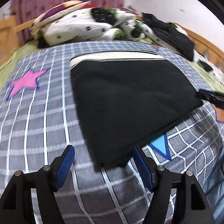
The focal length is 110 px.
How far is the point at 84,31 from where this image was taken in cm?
43.1

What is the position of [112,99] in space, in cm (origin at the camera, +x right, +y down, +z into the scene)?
(0.0, -2.0, 17.4)

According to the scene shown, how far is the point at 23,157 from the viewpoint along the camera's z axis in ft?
0.389

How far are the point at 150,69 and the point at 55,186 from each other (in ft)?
0.961

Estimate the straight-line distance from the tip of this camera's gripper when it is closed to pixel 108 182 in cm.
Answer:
4.9

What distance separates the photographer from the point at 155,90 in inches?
8.07

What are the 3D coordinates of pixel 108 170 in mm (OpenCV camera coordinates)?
(-3, 79, 129)

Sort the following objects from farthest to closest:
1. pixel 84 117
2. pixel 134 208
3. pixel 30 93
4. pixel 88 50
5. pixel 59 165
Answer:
pixel 88 50 → pixel 30 93 → pixel 84 117 → pixel 134 208 → pixel 59 165

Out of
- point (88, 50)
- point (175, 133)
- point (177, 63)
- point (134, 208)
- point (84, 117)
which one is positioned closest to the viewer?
point (134, 208)

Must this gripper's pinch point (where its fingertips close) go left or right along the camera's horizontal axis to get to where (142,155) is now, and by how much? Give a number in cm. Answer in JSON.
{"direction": "right", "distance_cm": 4.0}

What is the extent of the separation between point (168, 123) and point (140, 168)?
10.5cm

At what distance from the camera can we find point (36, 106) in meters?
0.193

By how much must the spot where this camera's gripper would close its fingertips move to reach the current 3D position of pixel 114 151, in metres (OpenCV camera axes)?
(0.014, 0.005, 0.000)

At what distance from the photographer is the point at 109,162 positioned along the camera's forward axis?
0.122m

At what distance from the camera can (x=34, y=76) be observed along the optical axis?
264mm

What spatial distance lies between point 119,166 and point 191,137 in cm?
17.4

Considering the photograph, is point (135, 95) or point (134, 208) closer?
point (134, 208)

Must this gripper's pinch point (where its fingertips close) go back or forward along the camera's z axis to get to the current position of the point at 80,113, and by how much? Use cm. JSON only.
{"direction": "forward", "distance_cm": 3.4}

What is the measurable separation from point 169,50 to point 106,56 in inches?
23.50

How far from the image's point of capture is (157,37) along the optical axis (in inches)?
25.06

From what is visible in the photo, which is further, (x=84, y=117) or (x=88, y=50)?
(x=88, y=50)

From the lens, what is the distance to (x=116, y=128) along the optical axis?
0.144m

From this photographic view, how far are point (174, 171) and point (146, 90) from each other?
156mm

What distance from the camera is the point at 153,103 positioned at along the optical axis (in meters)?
0.179

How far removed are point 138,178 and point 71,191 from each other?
0.091 m

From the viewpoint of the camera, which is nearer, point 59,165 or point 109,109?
point 59,165

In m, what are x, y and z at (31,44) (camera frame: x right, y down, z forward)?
(-0.640, -0.581, 0.545)
